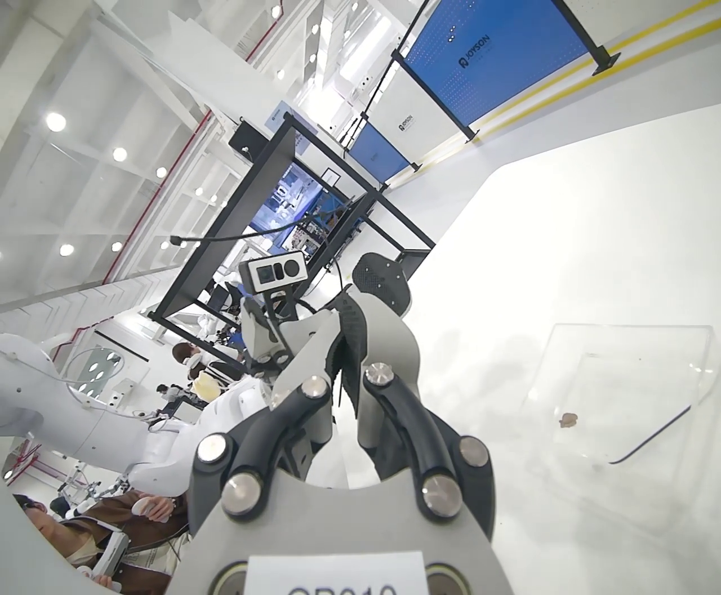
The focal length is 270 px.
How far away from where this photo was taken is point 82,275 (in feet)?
11.685

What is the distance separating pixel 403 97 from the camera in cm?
309.0

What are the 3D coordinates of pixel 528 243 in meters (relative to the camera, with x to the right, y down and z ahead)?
(0.231, -0.058, 0.351)

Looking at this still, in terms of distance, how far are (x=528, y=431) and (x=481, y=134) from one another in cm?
316.8

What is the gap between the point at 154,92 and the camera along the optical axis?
9.510 ft

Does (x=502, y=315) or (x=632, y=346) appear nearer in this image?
(x=632, y=346)

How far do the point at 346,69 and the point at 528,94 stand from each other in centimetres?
358.1

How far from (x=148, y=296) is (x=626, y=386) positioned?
229.27 inches

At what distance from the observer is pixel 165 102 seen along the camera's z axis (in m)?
3.117

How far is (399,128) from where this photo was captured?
353.3 centimetres

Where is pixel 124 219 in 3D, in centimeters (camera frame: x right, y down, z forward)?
(-328.2, -96.5, 376.7)

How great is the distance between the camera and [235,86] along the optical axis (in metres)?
2.738

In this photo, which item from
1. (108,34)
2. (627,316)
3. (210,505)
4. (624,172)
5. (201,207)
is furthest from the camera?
(201,207)

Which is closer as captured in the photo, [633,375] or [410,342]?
[410,342]

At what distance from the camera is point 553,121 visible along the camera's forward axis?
1.702 meters

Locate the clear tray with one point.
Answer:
(621, 349)

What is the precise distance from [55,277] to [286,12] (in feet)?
15.114

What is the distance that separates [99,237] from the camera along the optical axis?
349.0cm
